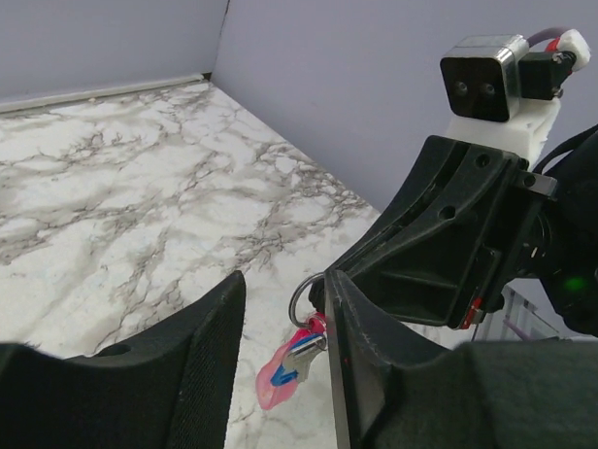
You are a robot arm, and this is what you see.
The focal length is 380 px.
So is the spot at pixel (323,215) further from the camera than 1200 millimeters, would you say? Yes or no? no
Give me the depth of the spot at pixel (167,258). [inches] 18.5 inches
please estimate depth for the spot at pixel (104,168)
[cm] 53.5 centimeters
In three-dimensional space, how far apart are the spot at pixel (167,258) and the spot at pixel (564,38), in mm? 430 millimeters
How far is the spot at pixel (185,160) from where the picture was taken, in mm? 616 millimeters
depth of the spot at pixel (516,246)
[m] 0.205 meters
